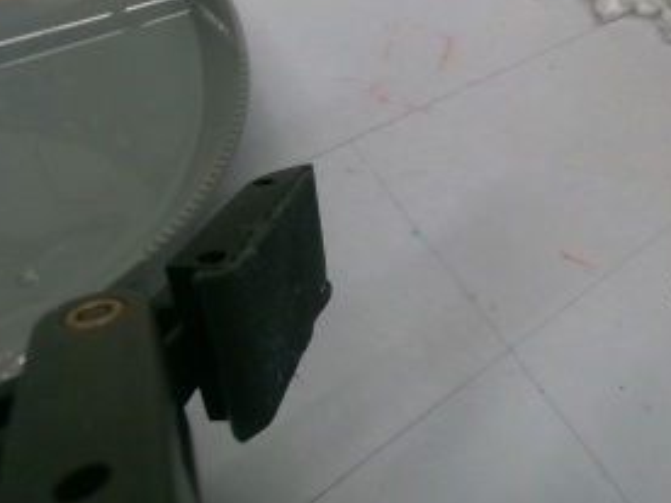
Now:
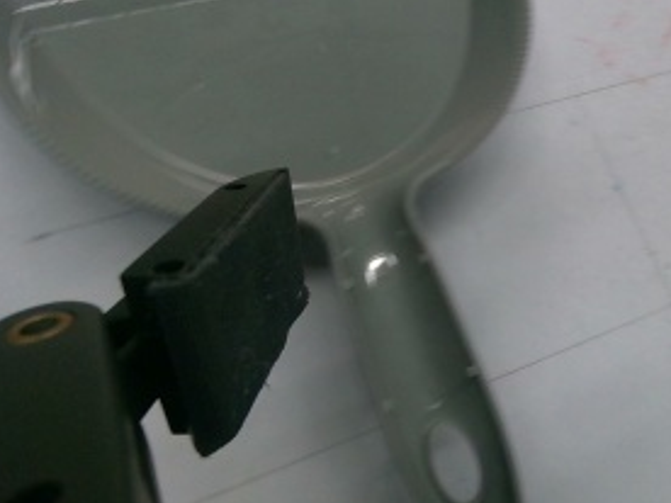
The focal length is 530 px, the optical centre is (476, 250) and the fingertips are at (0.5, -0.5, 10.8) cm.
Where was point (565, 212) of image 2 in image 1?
[357, 276]
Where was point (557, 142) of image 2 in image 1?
[335, 197]
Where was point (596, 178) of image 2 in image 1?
[388, 227]
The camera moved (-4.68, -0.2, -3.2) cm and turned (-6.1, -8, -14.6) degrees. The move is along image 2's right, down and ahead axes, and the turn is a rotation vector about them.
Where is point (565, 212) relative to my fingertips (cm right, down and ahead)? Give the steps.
Same point in image 1: (357, 276)
Lens distortion: small
With the camera's turn undone = (357, 276) rotated by (6.1, 8, 14.6) degrees = (436, 199)
Parallax in x = 436 − 565 = -129 px
Pixels from centre = 436 − 476 = -40 px
Depth = (focal length × move right − pixels from centre × move ahead) / parallax = (530 × (-4.68) − (-40) × (-3.2)) / (-129) = (-2480.4 − 128) / (-129) = -2608.4 / (-129) = 20.2 cm
Right of the camera = (x − centre x) × depth / focal length = (565 − 476) × 20.2 / 530 = 3.4 cm
Down from the camera = (y − centre y) × depth / focal length = (212 − 250) × 20.2 / 530 = -1.4 cm
Offset = (right, down, depth) − fingertips = (3.4, -1.4, 20.2) − (0.5, -0.5, 10.8) = (2.9, -0.9, 9.4) cm
If I closed now, would that point be between the fingertips? no
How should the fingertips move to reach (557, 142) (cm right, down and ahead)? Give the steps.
Same point in image 1: (335, 197)
Lens distortion: small
With the camera's turn undone = (335, 197) rotated by (6.1, 8, 14.6) degrees = (434, 117)
Parallax in x = 434 − 557 = -123 px
Pixels from centre = 434 − 476 = -42 px
Depth = (focal length × move right − pixels from centre × move ahead) / parallax = (530 × (-4.68) − (-42) × (-3.2)) / (-123) = (-2480.4 − 134.4) / (-123) = -2614.8 / (-123) = 21.3 cm
Right of the camera = (x − centre x) × depth / focal length = (557 − 476) × 21.3 / 530 = 3.3 cm
Down from the camera = (y − centre y) × depth / focal length = (142 − 250) × 21.3 / 530 = -4.3 cm
Offset = (right, down, depth) − fingertips = (3.3, -4.3, 21.3) − (0.5, -0.5, 10.8) = (2.8, -3.8, 10.5) cm
If I closed now, would that point be between the fingertips? no
